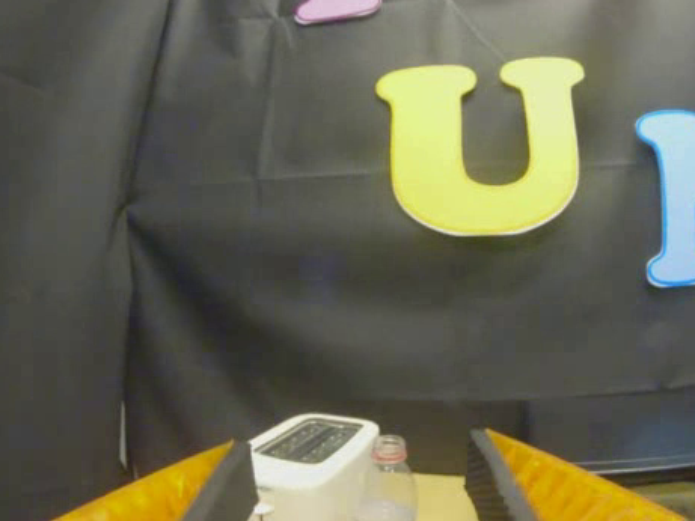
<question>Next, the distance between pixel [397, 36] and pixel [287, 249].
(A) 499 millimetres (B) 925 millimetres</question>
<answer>A</answer>
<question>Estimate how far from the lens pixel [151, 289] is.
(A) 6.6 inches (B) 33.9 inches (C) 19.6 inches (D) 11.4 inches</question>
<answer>B</answer>
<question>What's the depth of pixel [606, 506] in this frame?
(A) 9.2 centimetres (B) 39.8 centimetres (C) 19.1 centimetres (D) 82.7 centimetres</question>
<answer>A</answer>
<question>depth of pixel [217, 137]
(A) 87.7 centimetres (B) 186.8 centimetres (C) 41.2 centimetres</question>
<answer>A</answer>
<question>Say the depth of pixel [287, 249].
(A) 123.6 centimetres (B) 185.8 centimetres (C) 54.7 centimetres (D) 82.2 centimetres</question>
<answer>D</answer>
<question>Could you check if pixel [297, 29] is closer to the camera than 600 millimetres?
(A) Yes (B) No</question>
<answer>B</answer>
